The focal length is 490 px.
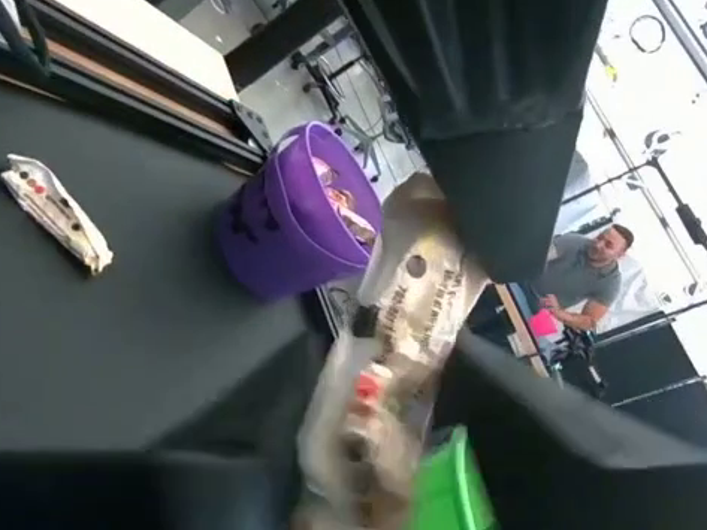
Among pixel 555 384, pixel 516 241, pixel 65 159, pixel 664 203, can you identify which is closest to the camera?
pixel 555 384

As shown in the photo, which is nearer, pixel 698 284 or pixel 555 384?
pixel 555 384

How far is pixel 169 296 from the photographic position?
1.136 feet

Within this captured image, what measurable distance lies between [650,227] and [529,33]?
4.132m

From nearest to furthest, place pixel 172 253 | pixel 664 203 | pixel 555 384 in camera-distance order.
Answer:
1. pixel 555 384
2. pixel 172 253
3. pixel 664 203

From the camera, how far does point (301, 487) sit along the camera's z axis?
0.083 metres

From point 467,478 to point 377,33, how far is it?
0.311 meters

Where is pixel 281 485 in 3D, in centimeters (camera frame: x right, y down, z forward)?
(-1.1, 3.2, 7.1)

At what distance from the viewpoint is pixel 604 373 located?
3730 mm

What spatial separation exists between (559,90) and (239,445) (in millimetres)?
76

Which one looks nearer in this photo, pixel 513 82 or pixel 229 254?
pixel 513 82

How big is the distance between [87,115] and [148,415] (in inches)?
8.66

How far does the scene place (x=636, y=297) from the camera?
3.635m

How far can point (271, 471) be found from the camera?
0.208 feet

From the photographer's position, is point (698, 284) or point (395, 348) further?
point (698, 284)

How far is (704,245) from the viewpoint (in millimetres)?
3478

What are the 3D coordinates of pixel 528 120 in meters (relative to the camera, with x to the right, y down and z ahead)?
(0.031, -0.025, 0.086)

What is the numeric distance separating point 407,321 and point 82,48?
370mm

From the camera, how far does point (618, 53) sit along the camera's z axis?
370.7 cm

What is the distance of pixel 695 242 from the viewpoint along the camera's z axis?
350.6 centimetres

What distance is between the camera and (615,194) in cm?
371.3

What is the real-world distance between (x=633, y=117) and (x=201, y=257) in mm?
4087

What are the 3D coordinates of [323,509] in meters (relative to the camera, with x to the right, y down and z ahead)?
(-0.005, 0.043, 0.085)
